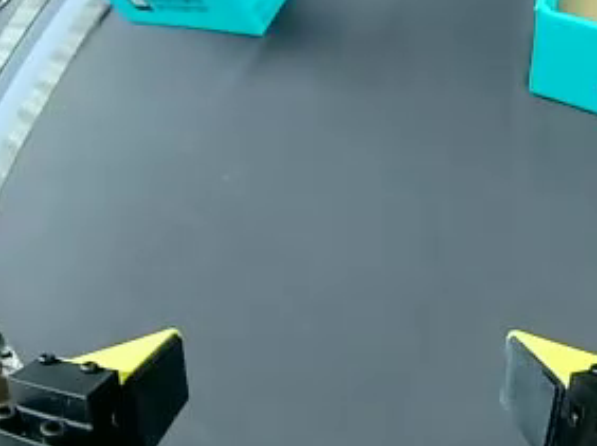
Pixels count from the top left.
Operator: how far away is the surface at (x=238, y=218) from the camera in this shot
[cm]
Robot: Depth: 54.9 centimetres.
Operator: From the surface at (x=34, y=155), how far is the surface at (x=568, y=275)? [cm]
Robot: My estimate is 92.6 centimetres.
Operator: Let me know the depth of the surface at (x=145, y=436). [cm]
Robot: It's 9.5 centimetres away.
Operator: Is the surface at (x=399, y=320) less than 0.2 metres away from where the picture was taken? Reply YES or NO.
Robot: NO.
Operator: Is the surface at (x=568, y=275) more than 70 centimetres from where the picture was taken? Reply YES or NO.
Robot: NO.
